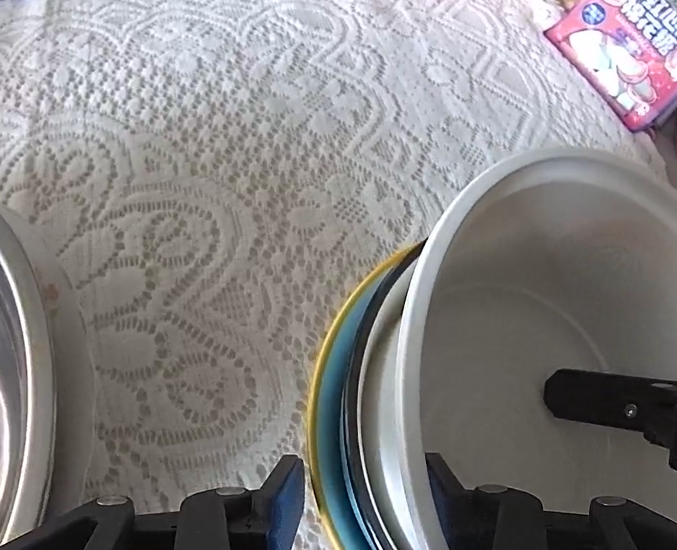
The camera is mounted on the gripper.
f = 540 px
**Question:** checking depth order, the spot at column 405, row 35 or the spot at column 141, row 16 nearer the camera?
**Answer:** the spot at column 141, row 16

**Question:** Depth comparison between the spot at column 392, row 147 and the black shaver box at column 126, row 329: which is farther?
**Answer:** can't see any black shaver box

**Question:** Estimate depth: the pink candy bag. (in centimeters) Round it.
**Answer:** about 34 cm

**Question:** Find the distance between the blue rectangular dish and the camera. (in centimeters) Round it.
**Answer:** not found

